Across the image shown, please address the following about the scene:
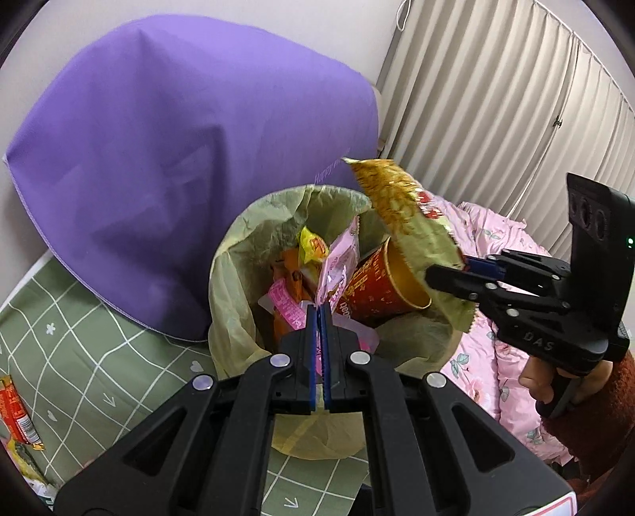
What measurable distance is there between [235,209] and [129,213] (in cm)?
11.1

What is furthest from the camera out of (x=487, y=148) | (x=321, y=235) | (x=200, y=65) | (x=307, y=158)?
(x=487, y=148)

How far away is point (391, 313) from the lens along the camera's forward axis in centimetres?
21.2

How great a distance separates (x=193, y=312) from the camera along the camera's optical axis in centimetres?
25.4

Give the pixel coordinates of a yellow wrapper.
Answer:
[312,246]

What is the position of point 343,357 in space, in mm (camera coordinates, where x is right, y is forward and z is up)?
(11, 86, -39)

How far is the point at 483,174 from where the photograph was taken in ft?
4.864

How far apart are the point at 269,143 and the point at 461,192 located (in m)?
1.894

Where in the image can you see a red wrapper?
(16, 417)

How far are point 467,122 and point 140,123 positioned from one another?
75.42 inches

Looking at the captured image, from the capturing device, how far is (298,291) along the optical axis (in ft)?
0.640

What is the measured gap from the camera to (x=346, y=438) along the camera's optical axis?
0.147m

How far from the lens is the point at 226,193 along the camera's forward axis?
0.739 ft

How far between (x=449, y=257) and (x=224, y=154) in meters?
0.210

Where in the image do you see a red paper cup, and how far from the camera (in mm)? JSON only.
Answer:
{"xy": [373, 290], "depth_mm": 209}

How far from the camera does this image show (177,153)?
7.19 inches

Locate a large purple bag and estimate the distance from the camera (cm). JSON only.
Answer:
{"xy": [179, 159], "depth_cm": 18.6}

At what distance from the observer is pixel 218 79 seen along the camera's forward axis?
0.571 ft

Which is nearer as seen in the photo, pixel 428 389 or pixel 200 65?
pixel 428 389

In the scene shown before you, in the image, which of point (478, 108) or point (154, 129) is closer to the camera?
point (154, 129)

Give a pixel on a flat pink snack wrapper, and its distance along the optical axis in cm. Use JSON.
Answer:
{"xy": [337, 266], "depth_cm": 15.7}

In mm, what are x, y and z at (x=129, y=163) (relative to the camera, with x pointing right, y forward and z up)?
(-162, 158, 80)

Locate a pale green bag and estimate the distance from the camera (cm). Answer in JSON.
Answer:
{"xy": [234, 274], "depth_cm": 16.8}
